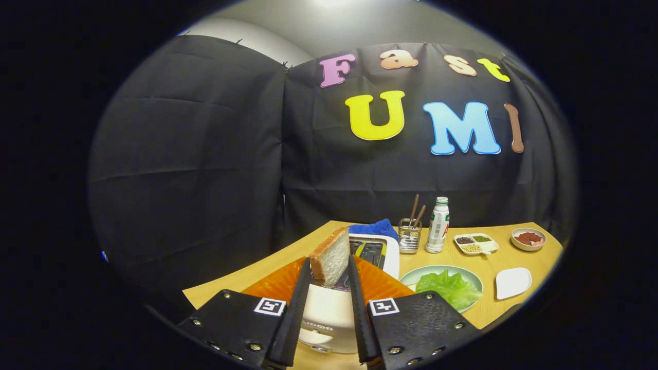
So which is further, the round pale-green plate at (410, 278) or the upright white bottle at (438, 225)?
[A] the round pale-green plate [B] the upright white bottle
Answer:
B
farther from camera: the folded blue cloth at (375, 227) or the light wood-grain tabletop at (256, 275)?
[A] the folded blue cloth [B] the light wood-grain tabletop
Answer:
A
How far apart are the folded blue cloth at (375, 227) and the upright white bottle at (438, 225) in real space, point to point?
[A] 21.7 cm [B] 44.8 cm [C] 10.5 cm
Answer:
A
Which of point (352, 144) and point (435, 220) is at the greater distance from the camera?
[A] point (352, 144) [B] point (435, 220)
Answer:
A
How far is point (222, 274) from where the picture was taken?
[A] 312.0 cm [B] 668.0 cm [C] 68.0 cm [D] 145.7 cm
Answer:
C
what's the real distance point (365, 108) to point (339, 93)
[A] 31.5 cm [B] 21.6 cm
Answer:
B
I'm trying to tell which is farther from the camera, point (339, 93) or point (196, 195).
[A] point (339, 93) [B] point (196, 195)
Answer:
A
